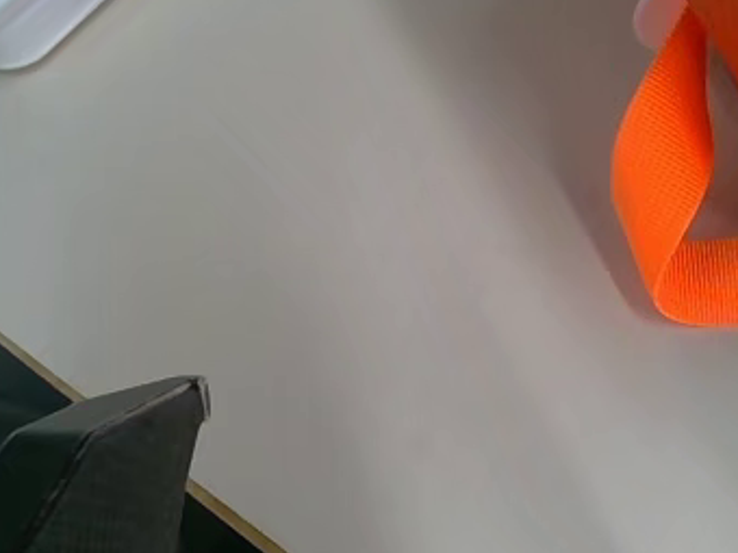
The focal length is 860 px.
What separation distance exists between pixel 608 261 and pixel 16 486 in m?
0.155

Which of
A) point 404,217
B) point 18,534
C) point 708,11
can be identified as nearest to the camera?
point 18,534

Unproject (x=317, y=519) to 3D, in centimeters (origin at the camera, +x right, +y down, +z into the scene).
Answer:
(-1.1, 5.5, 19.0)

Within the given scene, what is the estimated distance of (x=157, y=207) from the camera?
0.237 meters

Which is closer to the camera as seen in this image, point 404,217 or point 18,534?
point 18,534

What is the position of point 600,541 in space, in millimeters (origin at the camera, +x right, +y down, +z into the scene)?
(49, 56, 174)

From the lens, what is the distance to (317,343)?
0.209 m

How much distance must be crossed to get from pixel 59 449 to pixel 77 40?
218 mm

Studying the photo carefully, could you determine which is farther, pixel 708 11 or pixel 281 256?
pixel 281 256

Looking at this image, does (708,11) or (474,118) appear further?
(474,118)

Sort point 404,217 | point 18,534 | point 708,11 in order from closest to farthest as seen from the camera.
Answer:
point 18,534 < point 708,11 < point 404,217

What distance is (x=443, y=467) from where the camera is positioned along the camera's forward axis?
0.189m

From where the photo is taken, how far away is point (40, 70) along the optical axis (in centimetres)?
26.4

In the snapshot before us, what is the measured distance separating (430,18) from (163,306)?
0.351ft

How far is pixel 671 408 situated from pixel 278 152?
122 mm

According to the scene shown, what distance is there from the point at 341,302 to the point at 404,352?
0.070ft

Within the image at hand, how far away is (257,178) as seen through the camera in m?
0.234

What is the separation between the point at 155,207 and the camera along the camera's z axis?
0.237 meters

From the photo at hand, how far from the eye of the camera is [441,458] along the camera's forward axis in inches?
7.47

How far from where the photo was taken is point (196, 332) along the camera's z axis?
0.218 meters

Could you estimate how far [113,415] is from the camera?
0.082m

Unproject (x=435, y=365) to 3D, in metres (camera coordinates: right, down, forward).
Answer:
(0.016, 0.021, 0.199)

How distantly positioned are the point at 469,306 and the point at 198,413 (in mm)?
108
